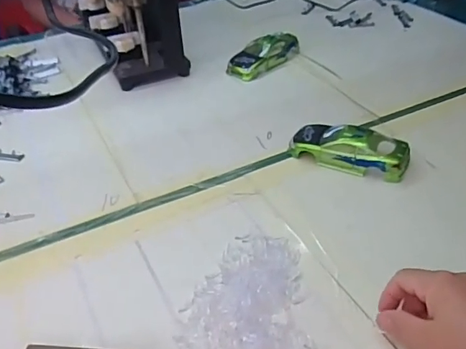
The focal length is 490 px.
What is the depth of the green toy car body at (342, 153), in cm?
54.2
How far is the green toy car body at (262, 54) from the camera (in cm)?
75.0
